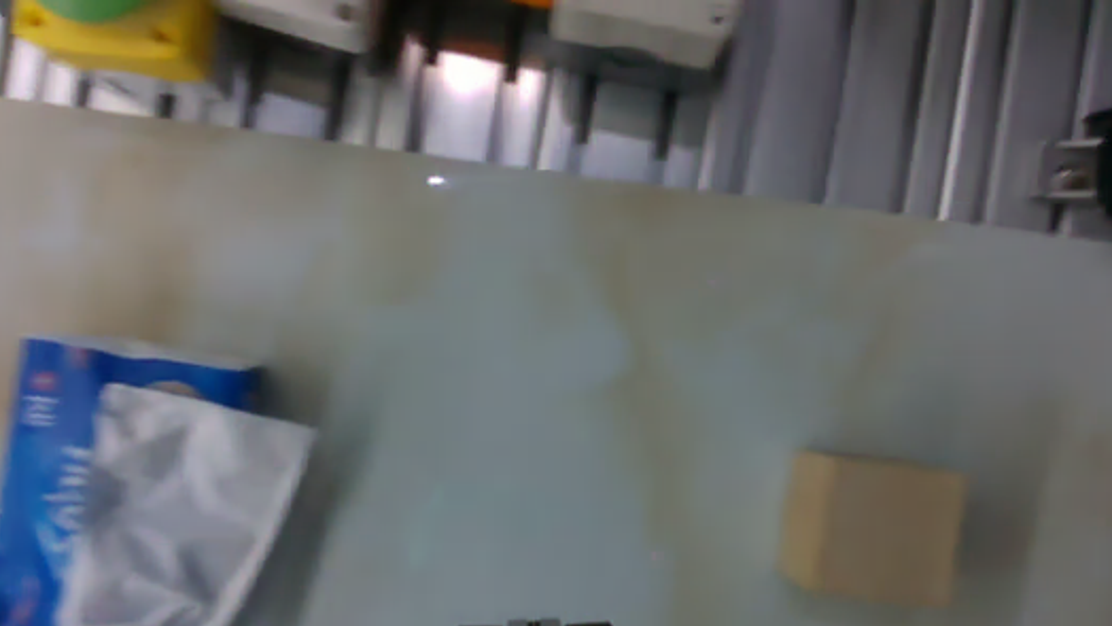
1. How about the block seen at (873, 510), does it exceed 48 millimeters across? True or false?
true
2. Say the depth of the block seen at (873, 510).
about 41.3 centimeters
